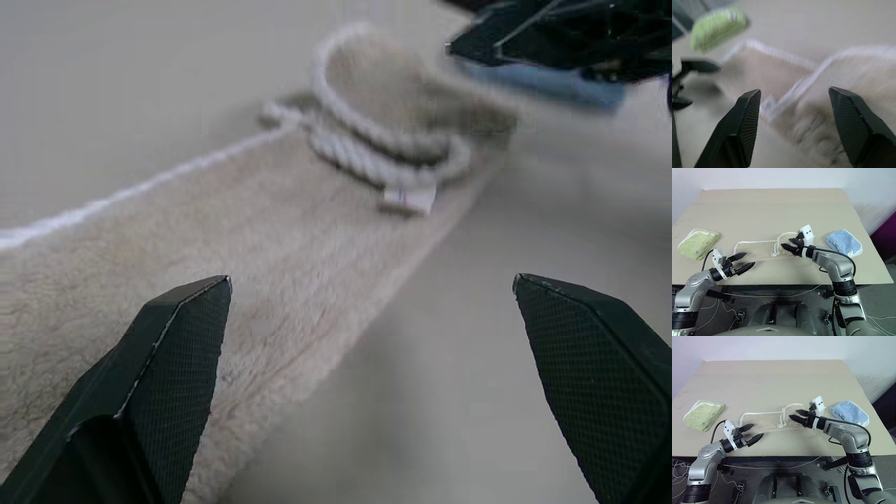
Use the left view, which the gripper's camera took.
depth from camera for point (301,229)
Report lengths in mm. Depth: 183 millimeters.
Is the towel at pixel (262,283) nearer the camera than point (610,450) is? no
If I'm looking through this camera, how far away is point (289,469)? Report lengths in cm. It's roughly 11.5 centimeters from the lens.
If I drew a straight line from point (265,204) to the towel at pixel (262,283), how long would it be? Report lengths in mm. Looks like 50 millimeters.
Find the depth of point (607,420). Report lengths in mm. Maybe 68 millimeters.
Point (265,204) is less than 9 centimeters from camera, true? no
